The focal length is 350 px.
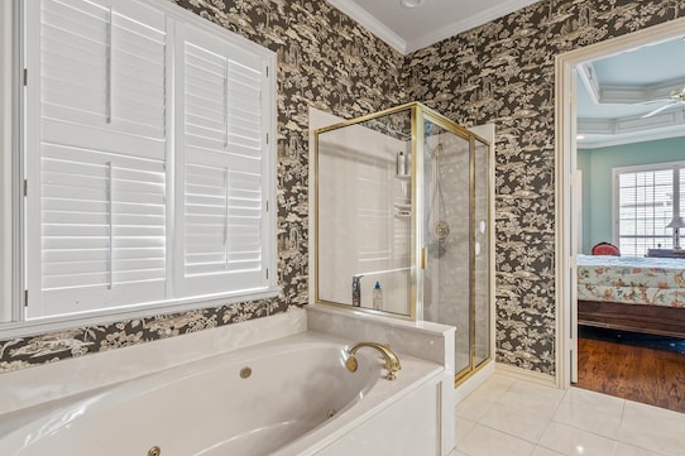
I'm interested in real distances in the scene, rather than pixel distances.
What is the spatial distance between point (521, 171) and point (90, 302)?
2770mm

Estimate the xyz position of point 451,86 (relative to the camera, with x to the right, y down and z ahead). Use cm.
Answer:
(93, -119, 300)

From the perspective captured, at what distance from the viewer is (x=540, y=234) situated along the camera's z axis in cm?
252

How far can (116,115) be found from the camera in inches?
64.3

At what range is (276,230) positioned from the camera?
2.24 m

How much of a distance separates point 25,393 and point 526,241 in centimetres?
293

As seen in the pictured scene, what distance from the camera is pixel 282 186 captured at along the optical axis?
229 cm

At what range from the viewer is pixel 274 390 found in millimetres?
1910

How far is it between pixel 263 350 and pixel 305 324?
1.53 feet

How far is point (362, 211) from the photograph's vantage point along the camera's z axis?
2.58 m

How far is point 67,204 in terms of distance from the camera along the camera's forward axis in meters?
1.49

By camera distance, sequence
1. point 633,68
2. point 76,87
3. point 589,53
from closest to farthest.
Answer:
point 76,87
point 589,53
point 633,68

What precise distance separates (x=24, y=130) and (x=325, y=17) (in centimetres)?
198

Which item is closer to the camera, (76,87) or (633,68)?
(76,87)

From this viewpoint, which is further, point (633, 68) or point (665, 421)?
point (633, 68)

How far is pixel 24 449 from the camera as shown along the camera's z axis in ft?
3.82

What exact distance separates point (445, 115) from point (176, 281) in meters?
2.45

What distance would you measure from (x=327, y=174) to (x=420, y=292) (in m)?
1.05

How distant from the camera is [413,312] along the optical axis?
1.98m

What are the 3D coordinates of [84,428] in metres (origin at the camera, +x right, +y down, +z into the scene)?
(-0.97, 0.76, 1.32)

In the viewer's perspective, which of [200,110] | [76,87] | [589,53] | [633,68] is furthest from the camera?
[633,68]

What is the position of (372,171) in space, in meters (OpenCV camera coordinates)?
(0.22, -0.41, 2.56)
